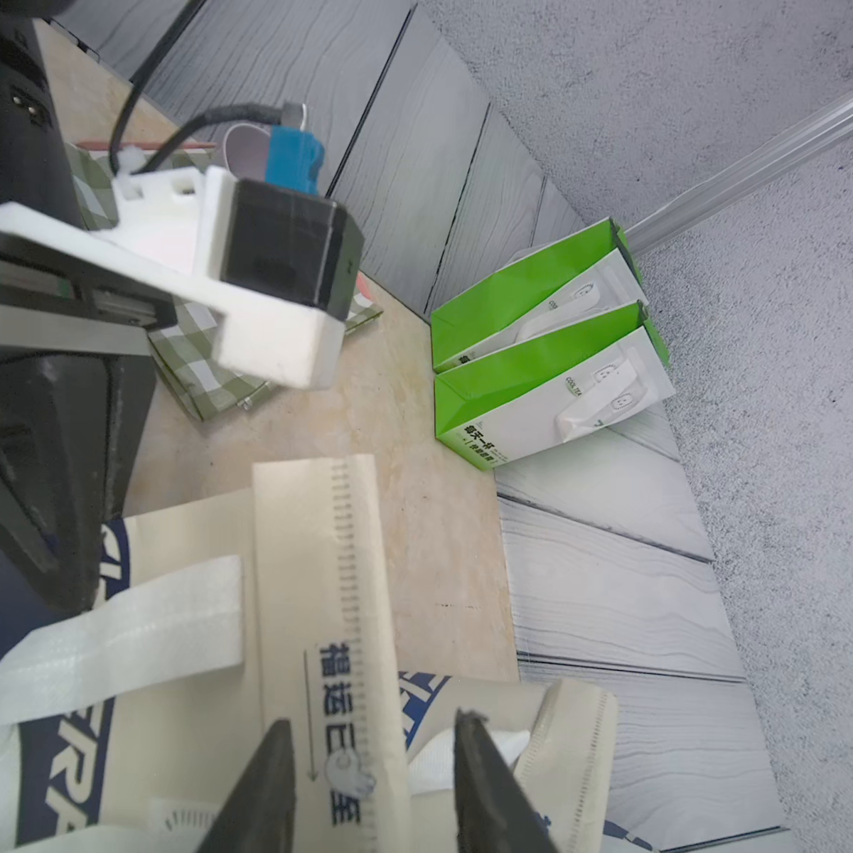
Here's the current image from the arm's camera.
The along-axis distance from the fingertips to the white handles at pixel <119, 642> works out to 2.9 centimetres.
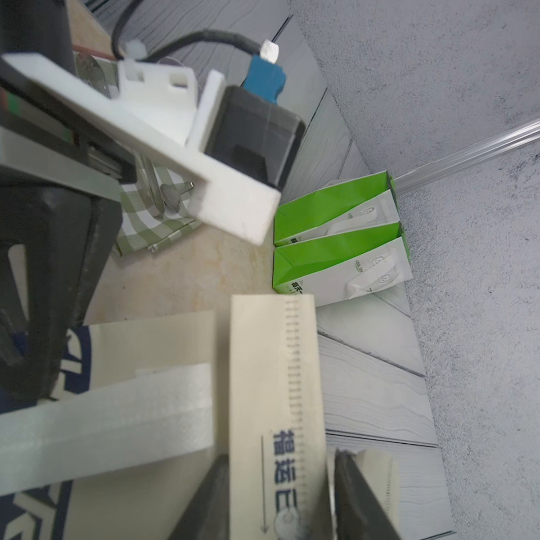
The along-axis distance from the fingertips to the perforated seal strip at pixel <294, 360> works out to 1.0 centimetres.
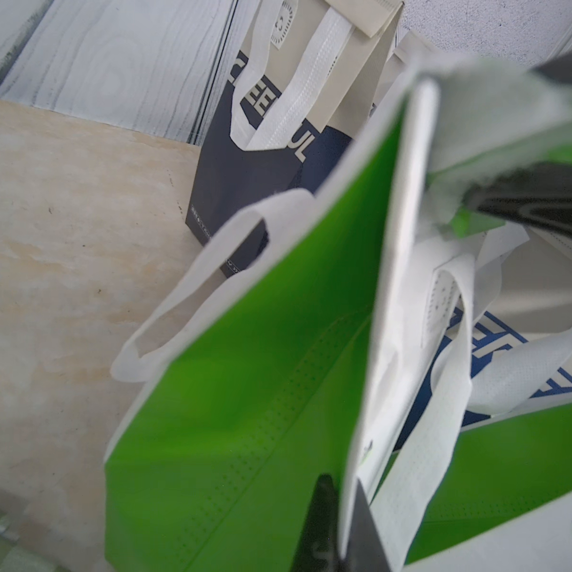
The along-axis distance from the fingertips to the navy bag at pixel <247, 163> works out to 22.7 centimetres.
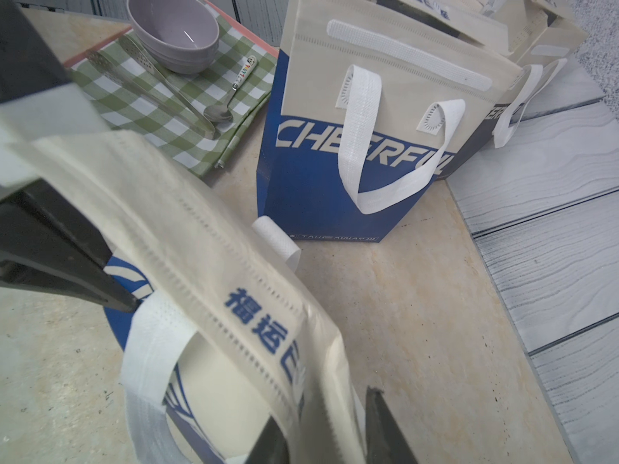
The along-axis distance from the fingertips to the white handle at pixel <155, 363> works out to 2.0 centimetres.
